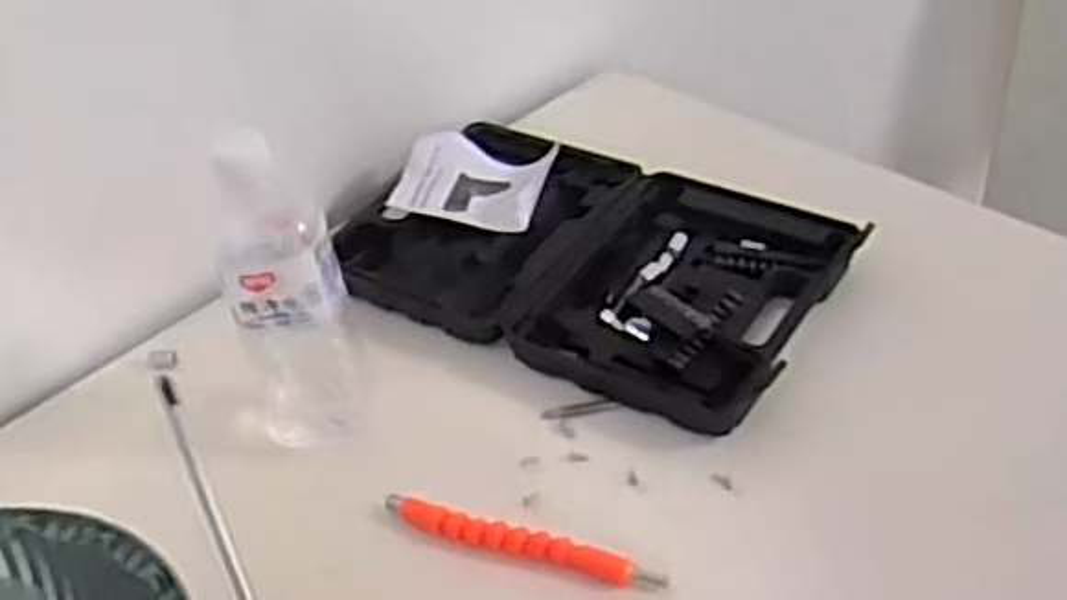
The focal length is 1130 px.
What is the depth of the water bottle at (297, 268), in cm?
66.6
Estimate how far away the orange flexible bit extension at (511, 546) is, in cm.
63.6
